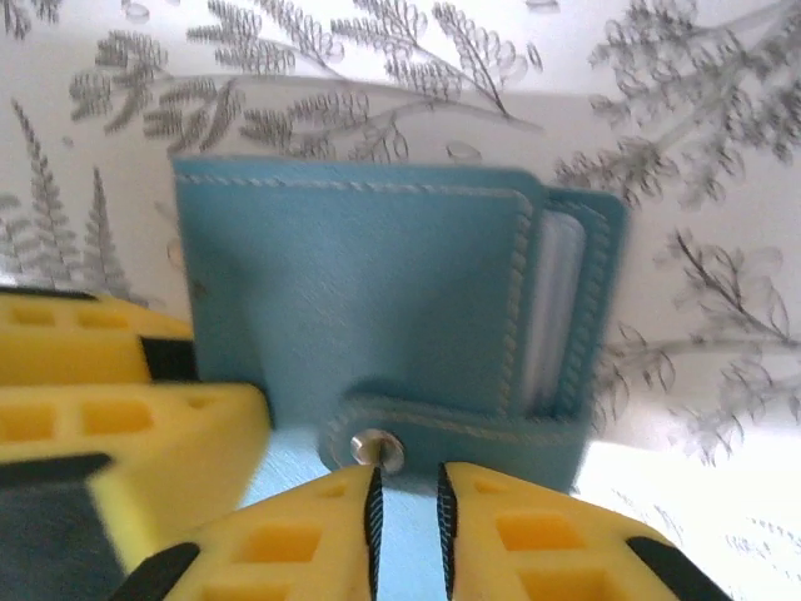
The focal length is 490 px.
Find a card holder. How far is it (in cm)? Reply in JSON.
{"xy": [418, 303], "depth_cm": 8.3}
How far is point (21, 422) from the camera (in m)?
0.072
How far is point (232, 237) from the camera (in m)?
0.088
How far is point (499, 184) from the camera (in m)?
0.074
